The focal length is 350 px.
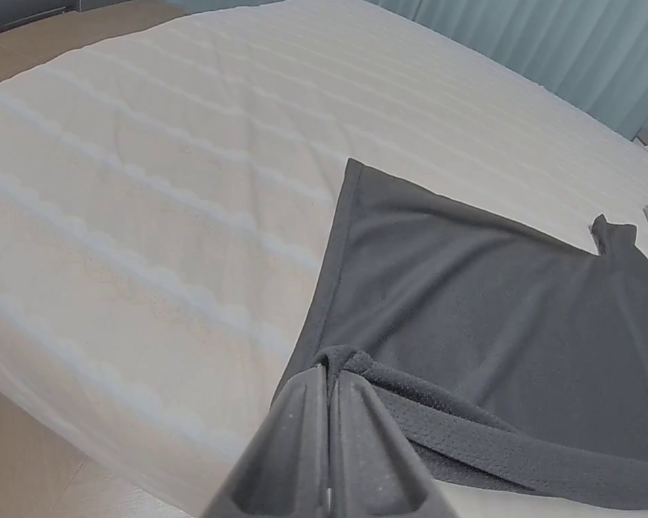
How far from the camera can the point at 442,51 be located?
36.27 inches

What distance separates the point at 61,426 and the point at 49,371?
5.06 inches

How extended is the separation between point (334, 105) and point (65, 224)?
0.372 m

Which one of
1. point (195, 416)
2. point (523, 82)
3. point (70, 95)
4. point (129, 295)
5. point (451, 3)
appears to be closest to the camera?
point (195, 416)

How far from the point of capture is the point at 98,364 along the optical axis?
7.81 inches

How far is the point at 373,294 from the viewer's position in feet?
0.922

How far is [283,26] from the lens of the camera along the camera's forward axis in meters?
0.649

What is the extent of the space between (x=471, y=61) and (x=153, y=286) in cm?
113.3

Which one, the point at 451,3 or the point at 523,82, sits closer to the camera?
the point at 523,82

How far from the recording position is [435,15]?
4.268ft

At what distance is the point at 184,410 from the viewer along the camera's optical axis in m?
0.200

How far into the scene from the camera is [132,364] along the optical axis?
0.668ft

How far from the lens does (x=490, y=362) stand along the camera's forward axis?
10.59 inches

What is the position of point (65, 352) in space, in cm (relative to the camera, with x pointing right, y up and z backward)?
(-16.5, -6.6, -19.6)

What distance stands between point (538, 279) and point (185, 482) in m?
0.380

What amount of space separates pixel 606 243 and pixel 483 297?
0.305 meters

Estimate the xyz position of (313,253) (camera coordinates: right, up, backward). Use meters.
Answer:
(-0.009, 0.005, -0.297)

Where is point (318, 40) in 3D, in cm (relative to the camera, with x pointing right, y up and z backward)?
(-1.4, 45.8, -64.7)

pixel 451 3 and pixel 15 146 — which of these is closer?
pixel 15 146

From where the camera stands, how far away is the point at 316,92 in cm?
47.7

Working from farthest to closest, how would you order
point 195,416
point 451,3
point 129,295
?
point 451,3, point 129,295, point 195,416

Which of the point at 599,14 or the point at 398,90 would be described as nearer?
the point at 398,90

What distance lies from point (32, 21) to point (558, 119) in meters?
2.383
